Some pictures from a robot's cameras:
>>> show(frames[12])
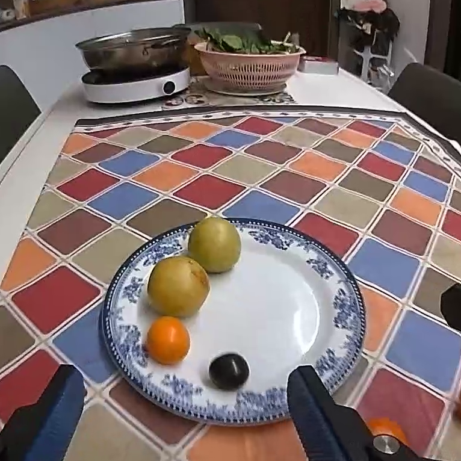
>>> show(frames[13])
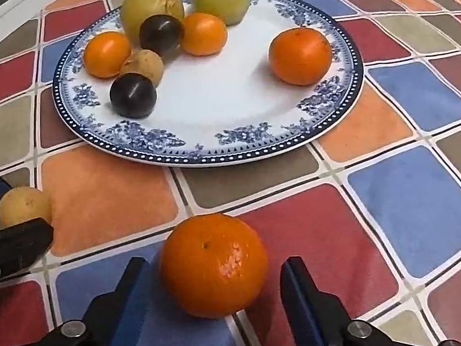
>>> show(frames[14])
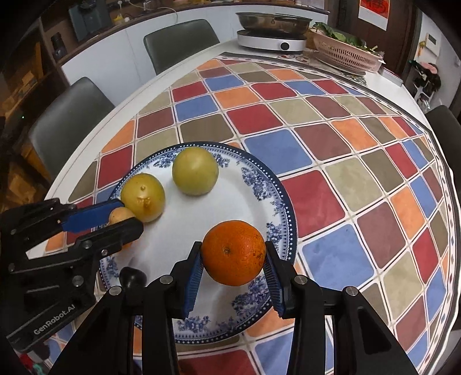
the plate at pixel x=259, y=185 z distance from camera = 178 mm
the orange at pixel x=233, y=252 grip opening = 37 mm
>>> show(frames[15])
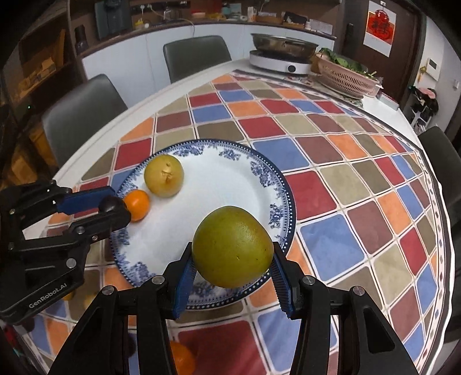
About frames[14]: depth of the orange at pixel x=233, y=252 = 91 mm
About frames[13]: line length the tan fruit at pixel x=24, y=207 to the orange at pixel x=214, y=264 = 93 mm
